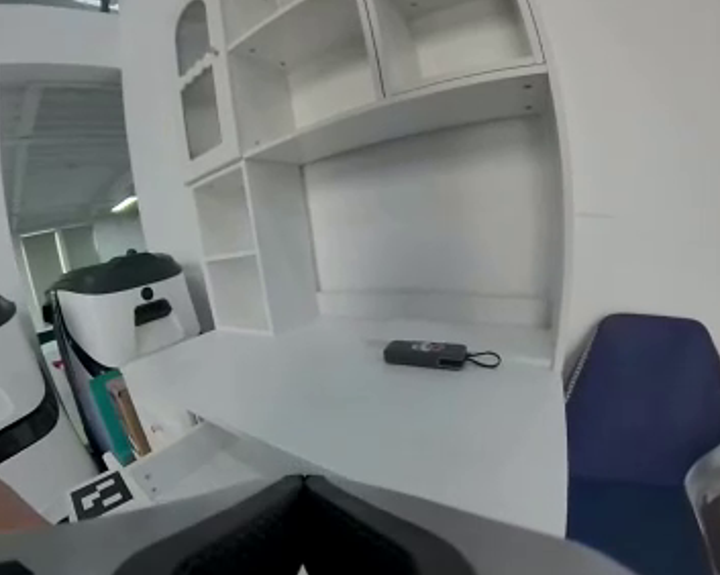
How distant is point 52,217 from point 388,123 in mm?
6537

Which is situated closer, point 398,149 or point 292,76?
point 398,149

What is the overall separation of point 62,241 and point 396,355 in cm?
695.0

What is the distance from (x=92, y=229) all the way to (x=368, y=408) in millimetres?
7146

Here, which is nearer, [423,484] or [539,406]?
[423,484]

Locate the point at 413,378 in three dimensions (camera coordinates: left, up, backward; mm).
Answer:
(-101, -165, -554)

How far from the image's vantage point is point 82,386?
0.889 meters

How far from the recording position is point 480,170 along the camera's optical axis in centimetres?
72.7

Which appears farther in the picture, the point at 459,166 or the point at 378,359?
the point at 459,166

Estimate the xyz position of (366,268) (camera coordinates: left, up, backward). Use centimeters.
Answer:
(-1.9, 5.9, -93.5)

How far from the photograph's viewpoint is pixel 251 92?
2.552ft

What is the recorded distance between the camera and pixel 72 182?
10.453 feet

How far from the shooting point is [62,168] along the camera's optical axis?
8.654ft

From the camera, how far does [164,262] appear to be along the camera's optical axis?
1131 millimetres

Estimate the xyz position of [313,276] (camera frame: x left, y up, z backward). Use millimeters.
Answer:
(153, 39, -1005)

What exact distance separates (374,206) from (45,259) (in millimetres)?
6949

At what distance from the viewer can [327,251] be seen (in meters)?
0.992

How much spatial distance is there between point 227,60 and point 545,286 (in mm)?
990

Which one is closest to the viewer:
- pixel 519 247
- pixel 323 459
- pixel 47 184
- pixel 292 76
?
pixel 323 459

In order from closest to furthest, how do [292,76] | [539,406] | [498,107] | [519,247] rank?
[539,406] < [498,107] < [519,247] < [292,76]

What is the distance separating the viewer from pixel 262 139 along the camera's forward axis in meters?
0.816

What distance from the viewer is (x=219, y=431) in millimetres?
521

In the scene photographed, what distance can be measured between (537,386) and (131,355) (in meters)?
1.241
